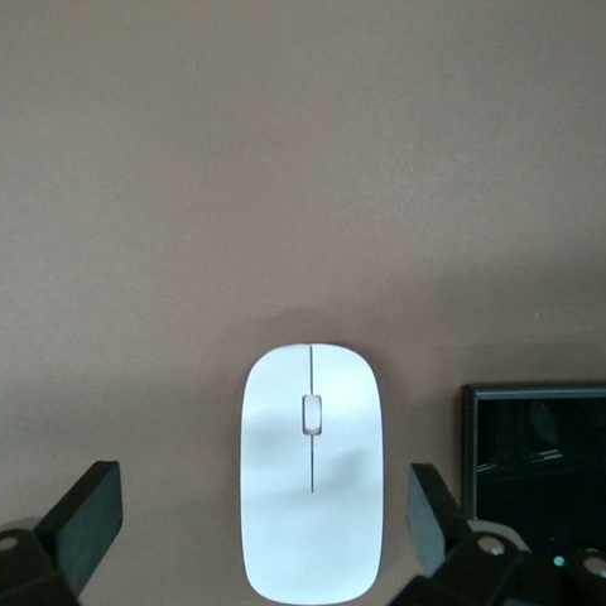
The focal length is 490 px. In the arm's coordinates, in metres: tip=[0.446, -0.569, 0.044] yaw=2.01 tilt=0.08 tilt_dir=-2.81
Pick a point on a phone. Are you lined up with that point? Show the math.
Phone: at (554, 465)
Where the gripper would land: (268, 468)
Offset right in the picture ≈ 0.117 m
Offset up in the picture ≈ -0.005 m
Picture right, in the arm's axes = (cos(yaw), sin(yaw)) = (cos(2.01), sin(2.01)) = (-0.425, 0.905)
Picture up, in the arm's axes = (-sin(yaw), cos(yaw)) = (-0.905, -0.425)
Move = offset right × picture right + offset up × picture up = 0.117 × (-0.425, 0.905) + (-0.005) × (-0.905, -0.425) = (-0.045, 0.108) m
New position = tip + move = (0.446, -0.569) + (-0.045, 0.108) = (0.401, -0.461) m
Length of the move = √((-0.045)² + 0.108²) = 0.117 m
Lined up (within 0.02 m)? 0.117 ≥ 0.02, so no
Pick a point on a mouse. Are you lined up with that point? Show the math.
Mouse: at (309, 470)
Where the gripper would land: (268, 468)
Offset right in the picture ≈ 0.015 m
Offset up in the picture ≈ -0.001 m
Picture right, in the arm's axes = (cos(yaw), sin(yaw)) = (cos(2.01), sin(2.01)) = (-0.425, 0.905)
Picture up, in the arm's axes = (-sin(yaw), cos(yaw)) = (-0.905, -0.425)
Move = offset right × picture right + offset up × picture up = 0.015 × (-0.425, 0.905) + (-0.001) × (-0.905, -0.425) = (-0.005, 0.014) m
New position = tip + move = (0.446, -0.569) + (-0.005, 0.014) = (0.441, -0.555) m
Length of the move = √((-0.005)² + 0.014²) = 0.015 m
Lined up (within 0.02 m)? 0.015 < 0.02, so yes
